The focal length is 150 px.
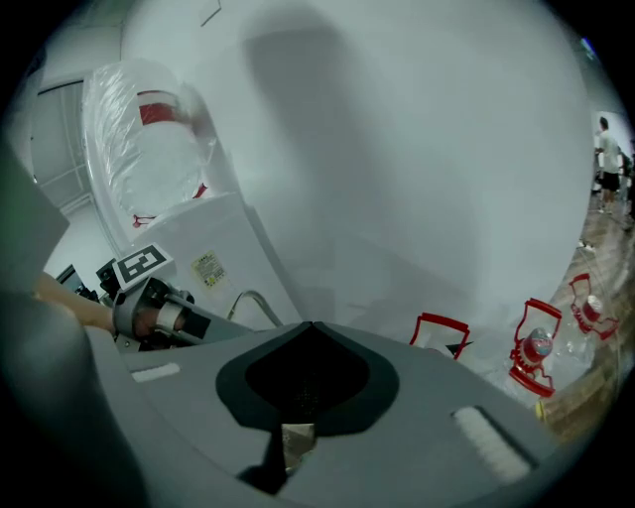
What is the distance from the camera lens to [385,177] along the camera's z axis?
23.4cm

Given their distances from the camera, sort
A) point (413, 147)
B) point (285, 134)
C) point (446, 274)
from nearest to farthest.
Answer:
1. point (413, 147)
2. point (285, 134)
3. point (446, 274)

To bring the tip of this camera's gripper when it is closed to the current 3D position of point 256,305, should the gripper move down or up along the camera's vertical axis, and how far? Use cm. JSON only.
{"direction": "down", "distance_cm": 8.2}

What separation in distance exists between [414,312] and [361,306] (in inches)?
6.35

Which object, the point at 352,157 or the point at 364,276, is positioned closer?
the point at 352,157

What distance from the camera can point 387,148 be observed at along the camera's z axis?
206mm

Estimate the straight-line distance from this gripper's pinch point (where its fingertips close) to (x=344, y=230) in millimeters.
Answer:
246

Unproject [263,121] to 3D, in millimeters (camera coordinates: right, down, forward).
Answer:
(-110, -266, 237)

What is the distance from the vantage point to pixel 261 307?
37.0 centimetres

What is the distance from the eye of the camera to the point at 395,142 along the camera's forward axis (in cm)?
19.7

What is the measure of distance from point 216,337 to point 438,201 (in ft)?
1.19

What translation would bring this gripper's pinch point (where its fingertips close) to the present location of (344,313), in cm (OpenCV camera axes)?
(9.9, 15.4, 38.1)

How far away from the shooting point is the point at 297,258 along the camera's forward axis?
414mm

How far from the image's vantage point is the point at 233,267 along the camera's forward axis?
30.8 centimetres

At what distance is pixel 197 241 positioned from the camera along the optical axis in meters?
0.24

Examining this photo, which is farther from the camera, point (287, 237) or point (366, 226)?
point (287, 237)

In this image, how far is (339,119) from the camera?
0.20 m

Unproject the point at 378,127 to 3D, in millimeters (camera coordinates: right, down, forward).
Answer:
(99, -204, 192)

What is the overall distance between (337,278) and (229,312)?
28.2cm

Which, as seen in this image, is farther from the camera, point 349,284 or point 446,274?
point 349,284

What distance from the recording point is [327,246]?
358 millimetres

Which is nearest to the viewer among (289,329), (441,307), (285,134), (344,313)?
(289,329)

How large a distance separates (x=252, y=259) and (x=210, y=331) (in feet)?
0.89

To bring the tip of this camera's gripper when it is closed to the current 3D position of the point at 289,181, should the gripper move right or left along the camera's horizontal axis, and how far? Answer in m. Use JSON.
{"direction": "left", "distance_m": 0.054}

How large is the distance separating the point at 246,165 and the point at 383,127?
0.972ft

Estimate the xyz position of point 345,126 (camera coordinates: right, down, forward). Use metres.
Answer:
(0.047, -0.213, 0.207)

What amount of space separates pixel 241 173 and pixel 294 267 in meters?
0.29
